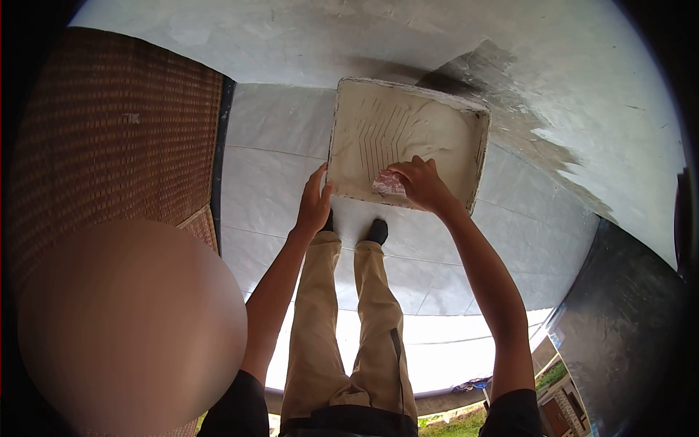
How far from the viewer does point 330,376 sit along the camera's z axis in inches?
19.02

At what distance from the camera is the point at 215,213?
40.45 inches

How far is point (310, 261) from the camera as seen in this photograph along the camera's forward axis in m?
0.883

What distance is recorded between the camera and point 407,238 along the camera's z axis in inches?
43.18

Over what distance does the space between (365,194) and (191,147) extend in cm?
73.4

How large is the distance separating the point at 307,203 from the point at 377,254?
61.3 centimetres

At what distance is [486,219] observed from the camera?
108.4cm

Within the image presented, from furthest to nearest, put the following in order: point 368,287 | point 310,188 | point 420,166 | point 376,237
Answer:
1. point 376,237
2. point 368,287
3. point 310,188
4. point 420,166

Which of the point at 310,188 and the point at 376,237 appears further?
the point at 376,237

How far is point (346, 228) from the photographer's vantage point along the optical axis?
1.056 meters

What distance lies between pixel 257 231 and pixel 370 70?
0.869m

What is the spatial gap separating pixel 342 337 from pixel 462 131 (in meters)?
1.404

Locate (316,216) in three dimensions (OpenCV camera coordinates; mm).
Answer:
(-65, -15, 440)

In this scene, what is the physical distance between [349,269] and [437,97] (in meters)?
0.903

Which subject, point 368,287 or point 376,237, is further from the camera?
point 376,237

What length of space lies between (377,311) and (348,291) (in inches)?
19.89

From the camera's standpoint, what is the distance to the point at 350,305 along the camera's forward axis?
125.2 cm

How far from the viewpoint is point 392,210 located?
104.1 centimetres

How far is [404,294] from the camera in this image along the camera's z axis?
3.984ft

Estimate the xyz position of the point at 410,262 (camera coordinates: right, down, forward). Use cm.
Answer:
(32.8, 20.4, 115.0)

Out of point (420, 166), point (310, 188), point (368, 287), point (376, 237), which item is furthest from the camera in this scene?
point (376, 237)

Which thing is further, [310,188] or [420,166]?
[310,188]

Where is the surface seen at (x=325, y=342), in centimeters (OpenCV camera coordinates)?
(-6.8, 33.7, 57.2)
